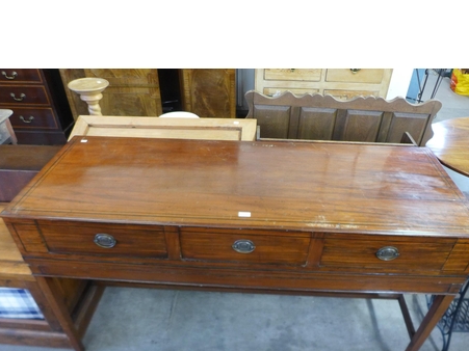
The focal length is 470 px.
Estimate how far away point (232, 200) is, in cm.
169.2
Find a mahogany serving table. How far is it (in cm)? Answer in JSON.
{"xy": [251, 220], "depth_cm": 160.8}
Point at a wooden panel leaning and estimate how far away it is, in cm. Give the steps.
Location: (341, 117)
Edges: (248, 113), (431, 122)
Span in pixels = sqrt((431 - 248)^2 + (122 - 113)^2) = 183 px
Real span: about 98.4 cm
Depth = focal length * real span / span in pixels = 470 * 98.4 / 183 = 252.7 cm
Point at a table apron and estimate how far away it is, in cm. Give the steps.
Location: (248, 277)
Edges: (32, 268), (460, 284)
Span in pixels = sqrt((460 - 32)^2 + (284 - 268)^2) = 428 px
Real span: about 165.2 cm
Depth = focal length * real span / span in pixels = 470 * 165.2 / 428 = 181.4 cm
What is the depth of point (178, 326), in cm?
253.5
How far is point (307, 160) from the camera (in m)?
1.932
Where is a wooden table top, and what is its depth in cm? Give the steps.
Location: (253, 187)
Edges: (36, 179), (465, 199)
Span in pixels = sqrt((465 - 36)^2 + (199 - 179)^2) = 429 px
Real span: about 161.8 cm
Depth = focal length * real span / span in pixels = 470 * 161.8 / 429 = 177.3 cm
